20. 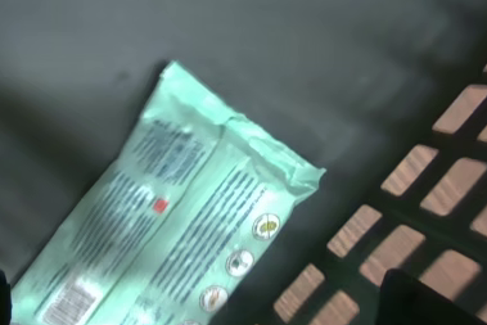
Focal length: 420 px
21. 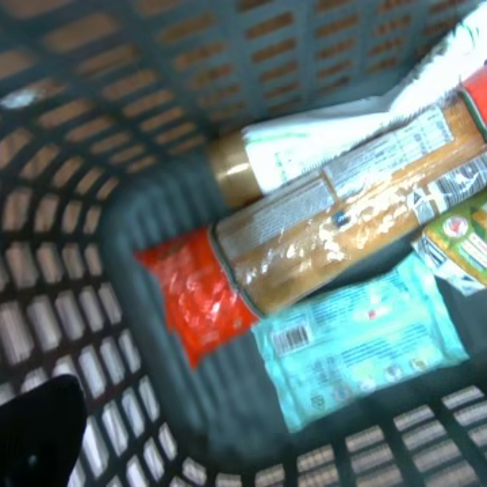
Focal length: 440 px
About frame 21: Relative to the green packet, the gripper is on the left.
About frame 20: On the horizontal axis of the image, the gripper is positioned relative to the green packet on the right.
